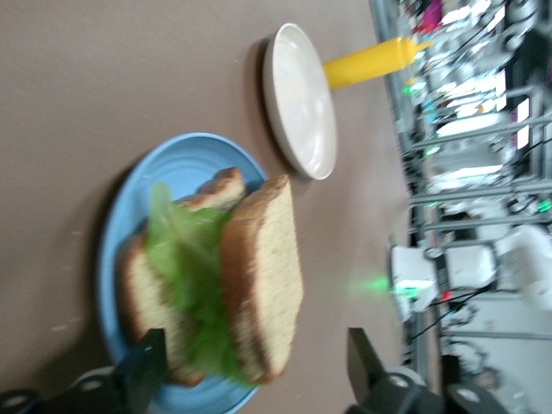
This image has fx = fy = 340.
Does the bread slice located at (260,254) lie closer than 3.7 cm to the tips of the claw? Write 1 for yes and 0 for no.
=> 0
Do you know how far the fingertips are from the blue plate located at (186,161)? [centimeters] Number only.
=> 14.4
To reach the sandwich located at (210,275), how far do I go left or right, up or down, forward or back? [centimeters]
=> left: 3.3, up: 1.8, forward: 4.5
